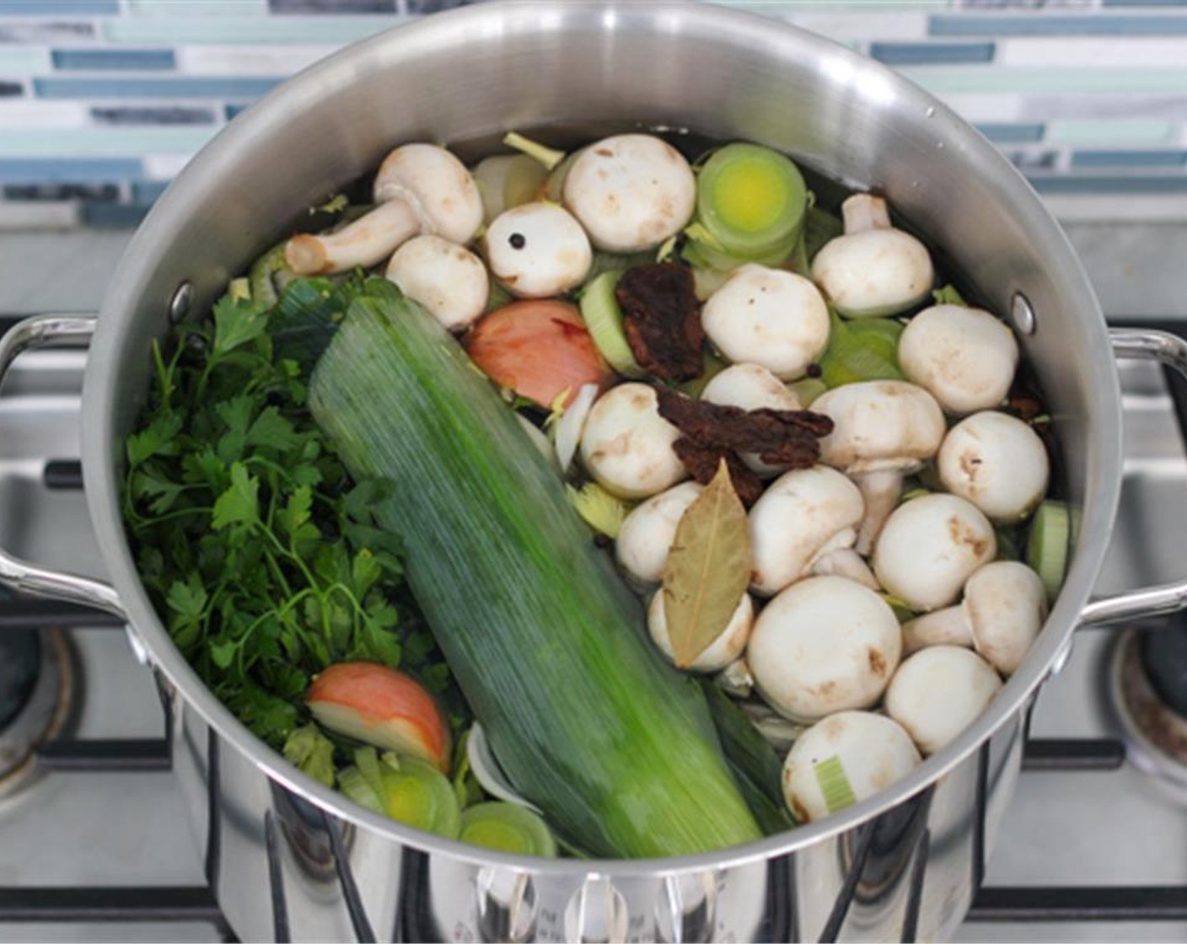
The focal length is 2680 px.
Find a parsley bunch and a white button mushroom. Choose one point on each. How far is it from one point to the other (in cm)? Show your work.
Parsley bunch: at (262, 522), depth ≈ 75.6 cm
White button mushroom: at (396, 212), depth ≈ 81.9 cm
Difference across the image ≈ 9.9 cm
Depth difference = 81.9 − 75.6 = 6.3 cm
Total distance = √(difference across the image² + depth difference²) = √(9.9² + 6.3²) = 11.7 cm
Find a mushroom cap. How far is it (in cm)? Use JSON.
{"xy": [824, 648], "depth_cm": 73.9}
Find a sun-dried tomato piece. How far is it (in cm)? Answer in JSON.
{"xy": [748, 429], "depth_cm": 76.1}
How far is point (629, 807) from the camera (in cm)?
74.0
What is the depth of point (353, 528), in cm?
76.1
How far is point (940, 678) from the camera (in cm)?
73.8
